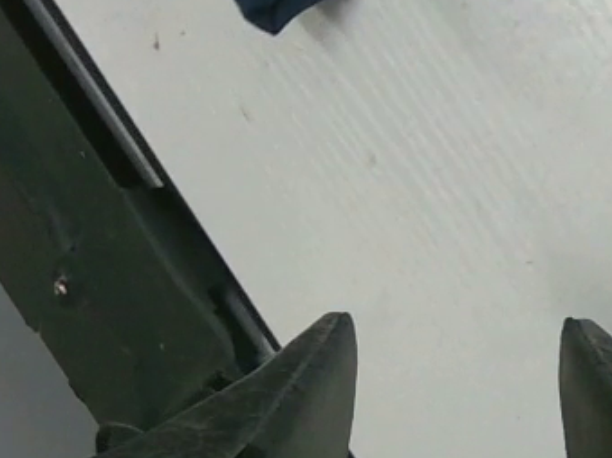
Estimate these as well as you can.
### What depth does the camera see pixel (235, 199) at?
0.313 m

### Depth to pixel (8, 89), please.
0.398 m

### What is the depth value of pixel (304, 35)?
0.266 m

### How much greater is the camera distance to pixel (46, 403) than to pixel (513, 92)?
0.256 m

